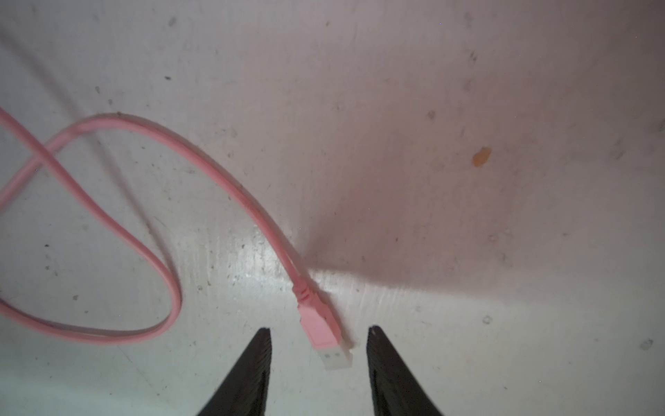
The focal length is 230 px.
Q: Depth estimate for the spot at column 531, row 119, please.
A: ~0.090 metres
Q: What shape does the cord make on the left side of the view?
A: A loose, curving loop
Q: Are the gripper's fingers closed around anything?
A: No, they're open and empty.
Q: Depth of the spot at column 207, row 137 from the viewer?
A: ~0.101 metres
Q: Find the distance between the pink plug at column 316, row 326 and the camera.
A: ~0.121 metres
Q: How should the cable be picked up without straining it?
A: Grip the plug's molded body gently; don't yank the cord.
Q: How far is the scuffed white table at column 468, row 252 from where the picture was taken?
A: ~0.107 metres
